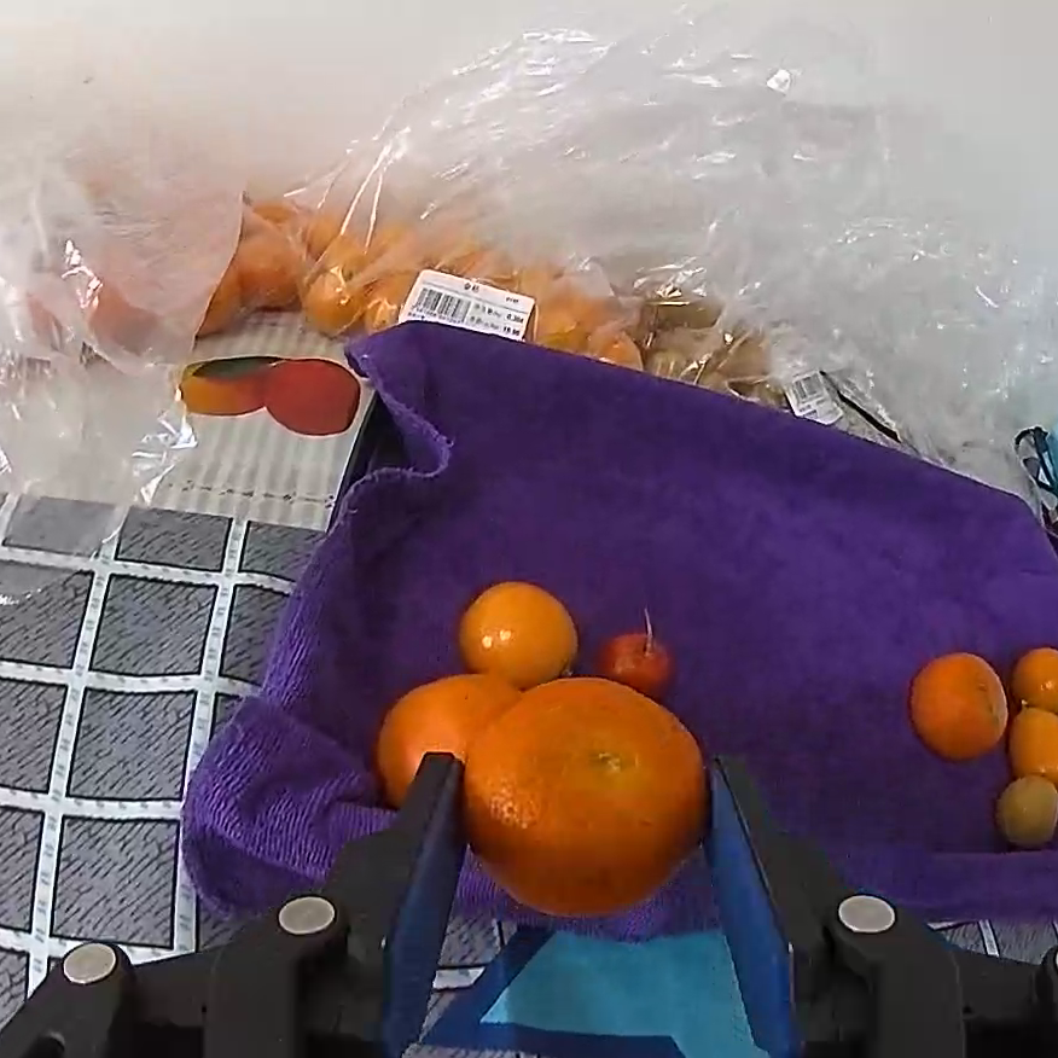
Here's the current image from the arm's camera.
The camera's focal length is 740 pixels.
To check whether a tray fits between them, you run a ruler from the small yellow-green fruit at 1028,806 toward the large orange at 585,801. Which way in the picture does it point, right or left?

Left

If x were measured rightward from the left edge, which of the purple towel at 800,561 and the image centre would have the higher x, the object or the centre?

The object

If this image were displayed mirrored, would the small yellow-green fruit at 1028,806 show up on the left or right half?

Left

